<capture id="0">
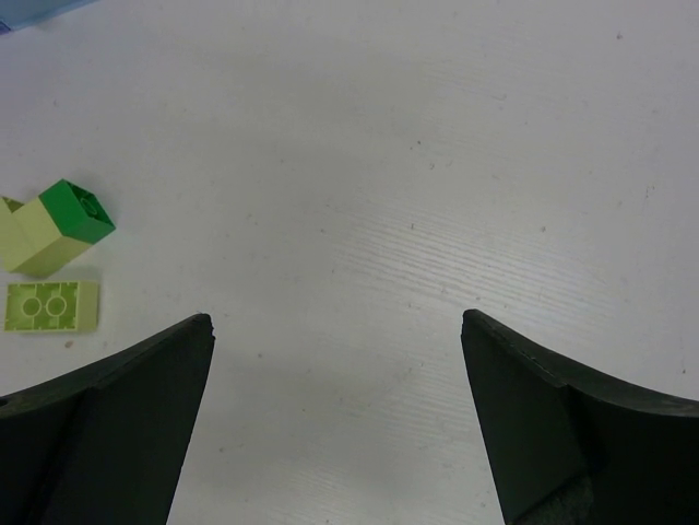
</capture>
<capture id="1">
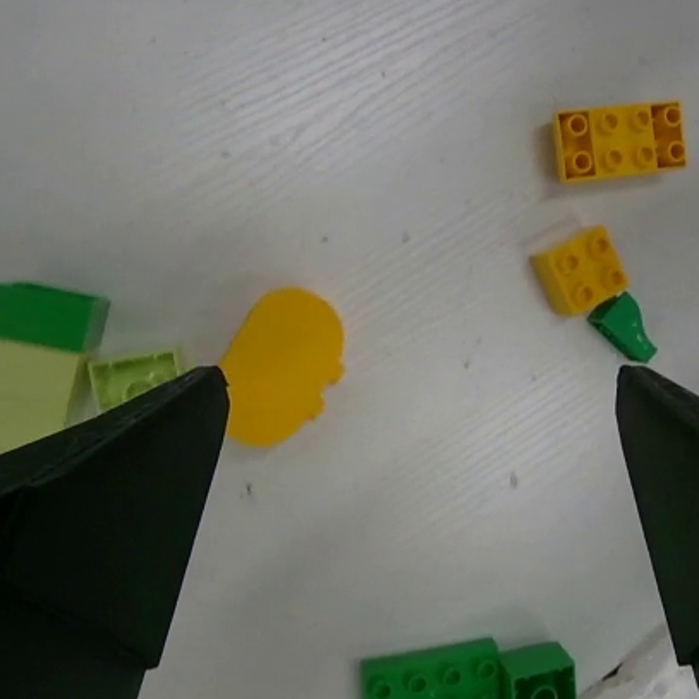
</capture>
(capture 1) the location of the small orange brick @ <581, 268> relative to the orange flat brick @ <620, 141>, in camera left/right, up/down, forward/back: 18 millimeters to the left, 57 millimeters down and 3 millimeters back
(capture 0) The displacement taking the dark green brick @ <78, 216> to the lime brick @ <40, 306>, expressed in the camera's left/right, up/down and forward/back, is 26 millimeters to the left, 56 millimeters down and 2 millimeters forward.
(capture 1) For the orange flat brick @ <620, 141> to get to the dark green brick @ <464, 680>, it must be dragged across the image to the left.
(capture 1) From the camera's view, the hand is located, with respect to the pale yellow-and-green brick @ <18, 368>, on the right.
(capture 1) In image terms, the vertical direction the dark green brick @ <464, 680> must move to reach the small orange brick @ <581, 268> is up.
